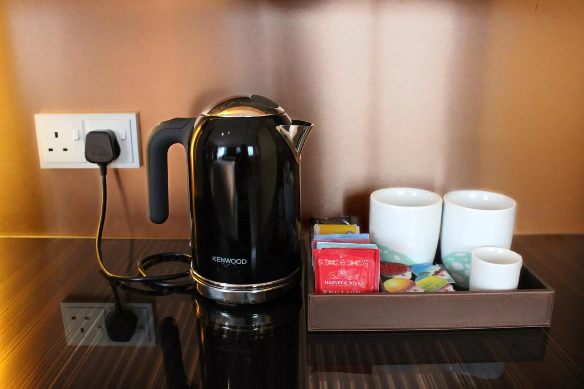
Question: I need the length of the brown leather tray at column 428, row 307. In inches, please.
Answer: ~11.2 inches

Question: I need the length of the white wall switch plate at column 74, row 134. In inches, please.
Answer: ~5.9 inches

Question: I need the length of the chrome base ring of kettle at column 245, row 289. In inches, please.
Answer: ~4.9 inches

